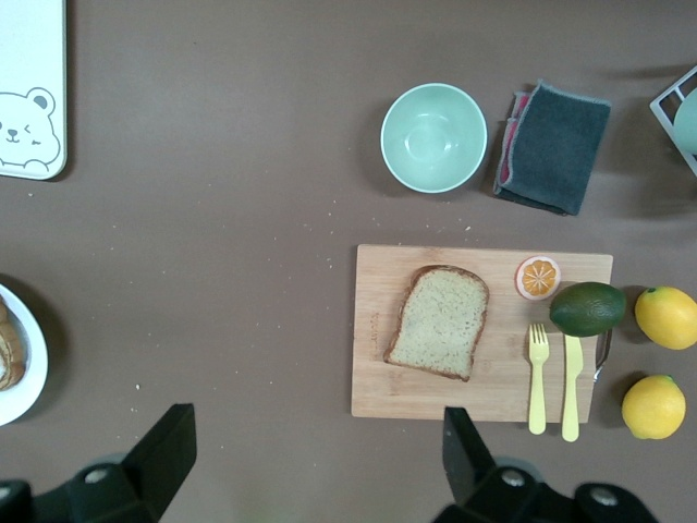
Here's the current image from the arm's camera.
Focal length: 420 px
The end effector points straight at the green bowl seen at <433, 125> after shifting four inches right and seven inches up.
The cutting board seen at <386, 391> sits seventeen inches from the gripper's fingertips.
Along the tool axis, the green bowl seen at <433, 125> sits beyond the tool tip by fourteen inches.
